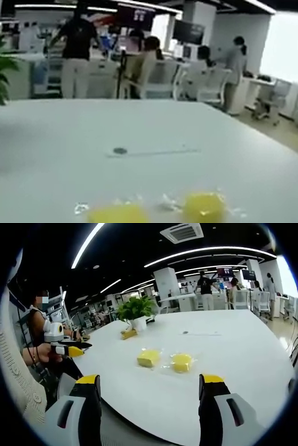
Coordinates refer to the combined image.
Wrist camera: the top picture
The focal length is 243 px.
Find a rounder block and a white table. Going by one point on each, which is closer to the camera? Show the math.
Rounder block: at (204, 211), depth: about 43.2 cm
White table: at (39, 171), depth: about 49.7 cm
Comparison: 43.2 < 49.7
Closer: rounder block
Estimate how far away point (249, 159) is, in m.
0.786
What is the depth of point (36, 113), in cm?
82.6
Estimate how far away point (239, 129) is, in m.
1.091
